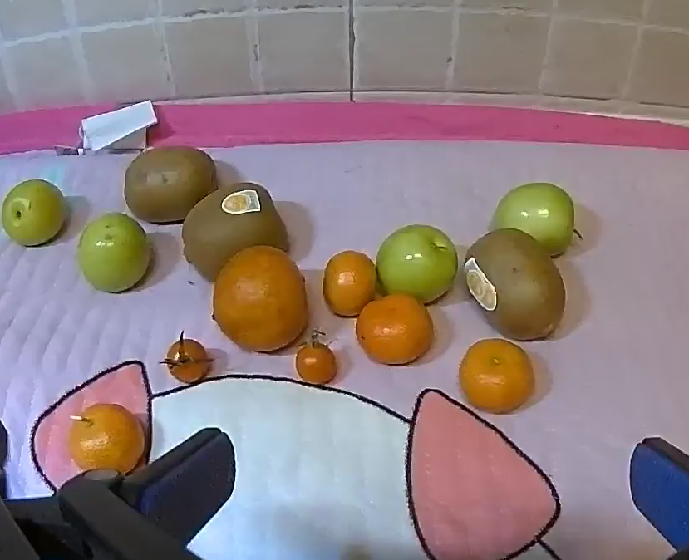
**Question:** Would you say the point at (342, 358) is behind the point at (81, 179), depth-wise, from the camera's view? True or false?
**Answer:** false

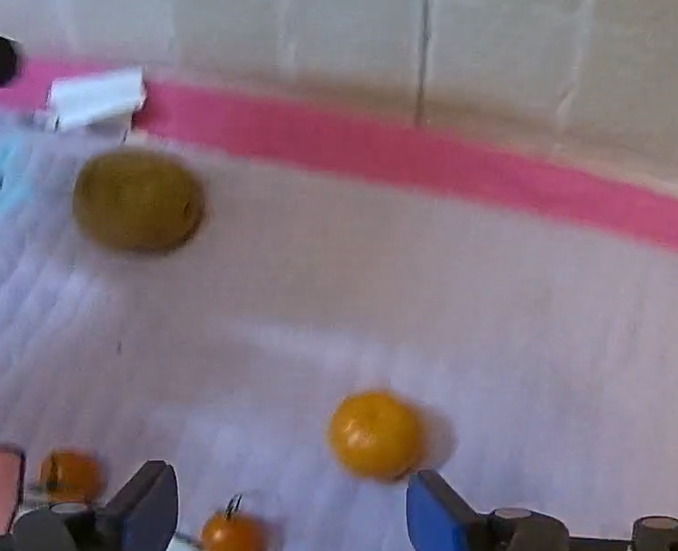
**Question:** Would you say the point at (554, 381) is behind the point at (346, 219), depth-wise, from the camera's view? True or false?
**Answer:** false

